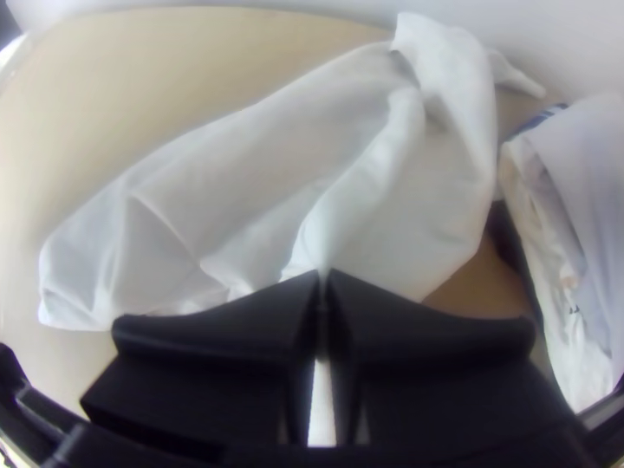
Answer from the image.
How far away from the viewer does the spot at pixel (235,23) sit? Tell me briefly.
Roughly 31.1 cm.
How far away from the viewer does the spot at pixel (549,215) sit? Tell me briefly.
Roughly 16.9 cm.
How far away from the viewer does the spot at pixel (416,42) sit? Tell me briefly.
Roughly 22.6 cm.
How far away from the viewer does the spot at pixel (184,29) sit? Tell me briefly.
Roughly 31.2 cm.
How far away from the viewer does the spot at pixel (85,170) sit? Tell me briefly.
Roughly 24.7 cm.
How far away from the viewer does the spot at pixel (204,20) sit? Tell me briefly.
Roughly 31.8 cm.
